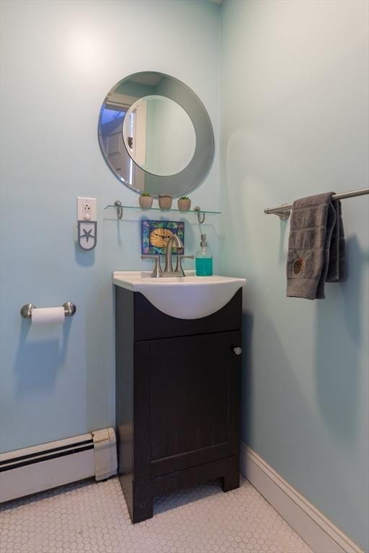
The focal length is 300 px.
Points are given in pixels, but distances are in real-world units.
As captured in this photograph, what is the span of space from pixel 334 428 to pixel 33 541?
1.13 m

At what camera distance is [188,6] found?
1.53 meters

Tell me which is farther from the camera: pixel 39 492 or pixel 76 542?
pixel 39 492

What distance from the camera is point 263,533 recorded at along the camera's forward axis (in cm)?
111

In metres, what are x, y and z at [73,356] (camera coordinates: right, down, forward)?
(-0.51, 0.37, 1.37)

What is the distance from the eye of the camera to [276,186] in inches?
47.9

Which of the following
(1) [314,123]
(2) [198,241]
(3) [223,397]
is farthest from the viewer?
(2) [198,241]

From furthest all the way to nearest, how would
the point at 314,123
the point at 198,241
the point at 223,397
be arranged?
the point at 198,241 → the point at 223,397 → the point at 314,123

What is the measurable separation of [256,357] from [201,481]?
0.56 m

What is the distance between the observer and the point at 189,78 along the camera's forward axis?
1.56 meters

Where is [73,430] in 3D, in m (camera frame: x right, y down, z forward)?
(-0.51, 0.70, 1.37)

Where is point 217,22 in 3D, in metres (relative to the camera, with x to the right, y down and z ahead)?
(0.18, -1.36, 1.60)

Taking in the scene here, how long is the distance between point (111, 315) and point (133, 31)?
1.35 metres

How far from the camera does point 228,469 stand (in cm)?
130

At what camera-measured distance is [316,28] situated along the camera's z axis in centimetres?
102

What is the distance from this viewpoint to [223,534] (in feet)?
3.62

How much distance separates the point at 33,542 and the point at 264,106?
1.90 meters

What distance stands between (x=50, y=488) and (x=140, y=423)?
57 cm

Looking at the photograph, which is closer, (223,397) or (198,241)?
(223,397)

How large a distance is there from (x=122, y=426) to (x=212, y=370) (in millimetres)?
481

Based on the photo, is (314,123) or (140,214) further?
(140,214)

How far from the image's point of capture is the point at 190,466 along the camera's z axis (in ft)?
4.01

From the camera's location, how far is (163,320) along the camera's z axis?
1135mm
